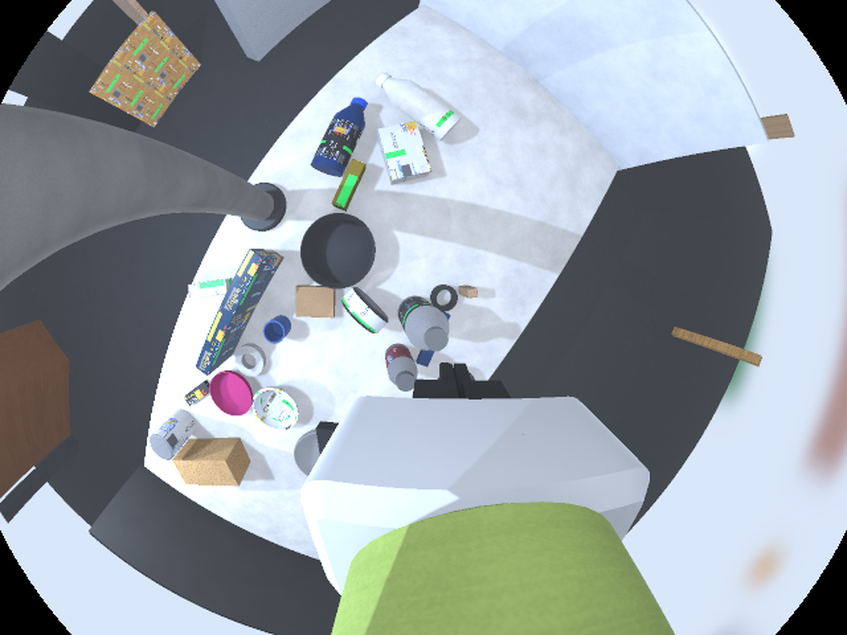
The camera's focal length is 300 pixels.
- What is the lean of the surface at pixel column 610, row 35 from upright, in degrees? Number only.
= 0
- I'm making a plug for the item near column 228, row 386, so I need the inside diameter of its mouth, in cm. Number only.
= 9.6
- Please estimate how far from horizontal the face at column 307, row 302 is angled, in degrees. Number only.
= 0
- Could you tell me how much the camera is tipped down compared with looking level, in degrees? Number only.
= 74
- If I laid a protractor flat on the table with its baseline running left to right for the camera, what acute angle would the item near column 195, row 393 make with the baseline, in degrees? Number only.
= 29
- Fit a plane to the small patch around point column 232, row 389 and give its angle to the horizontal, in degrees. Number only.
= 0
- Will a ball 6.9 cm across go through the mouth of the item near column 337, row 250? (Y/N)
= Y
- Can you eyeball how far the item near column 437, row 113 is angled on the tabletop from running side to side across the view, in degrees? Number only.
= 39
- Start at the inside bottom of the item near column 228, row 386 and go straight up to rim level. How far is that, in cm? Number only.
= 2.5
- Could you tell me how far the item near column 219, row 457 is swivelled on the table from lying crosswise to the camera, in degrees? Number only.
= 7
